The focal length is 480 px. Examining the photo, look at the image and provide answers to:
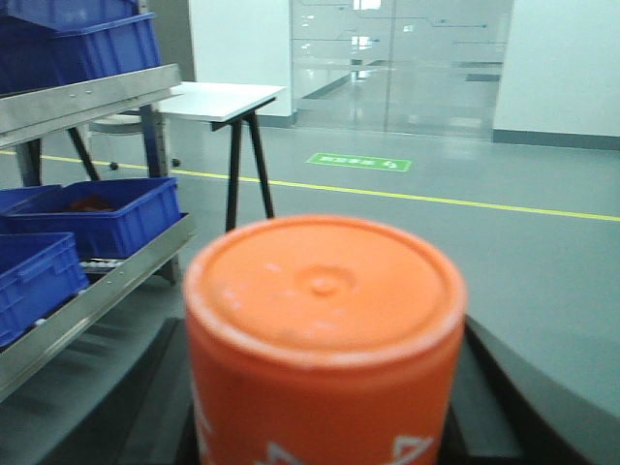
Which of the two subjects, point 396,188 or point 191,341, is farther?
point 396,188

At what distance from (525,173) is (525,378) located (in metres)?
3.60

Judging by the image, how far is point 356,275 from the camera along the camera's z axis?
84 millimetres

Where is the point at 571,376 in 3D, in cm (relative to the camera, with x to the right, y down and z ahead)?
(82.4, 50.7, 154.3)

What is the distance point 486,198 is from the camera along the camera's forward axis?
116.40 inches

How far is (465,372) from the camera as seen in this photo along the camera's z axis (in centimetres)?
10.7

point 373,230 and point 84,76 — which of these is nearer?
point 373,230

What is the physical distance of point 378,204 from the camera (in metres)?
2.89

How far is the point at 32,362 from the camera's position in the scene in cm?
119.8

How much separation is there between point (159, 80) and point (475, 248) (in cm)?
161.8

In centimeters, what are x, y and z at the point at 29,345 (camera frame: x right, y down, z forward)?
(-70.6, 32.3, 121.8)

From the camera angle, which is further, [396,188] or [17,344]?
[396,188]

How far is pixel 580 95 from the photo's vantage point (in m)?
3.84

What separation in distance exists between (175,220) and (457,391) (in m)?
1.80

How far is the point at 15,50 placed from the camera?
1.37 m

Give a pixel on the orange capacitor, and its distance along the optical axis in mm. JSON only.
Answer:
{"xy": [325, 330], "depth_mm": 73}

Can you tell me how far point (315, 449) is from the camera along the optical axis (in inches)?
2.83

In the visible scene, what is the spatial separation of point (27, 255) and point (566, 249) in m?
2.24
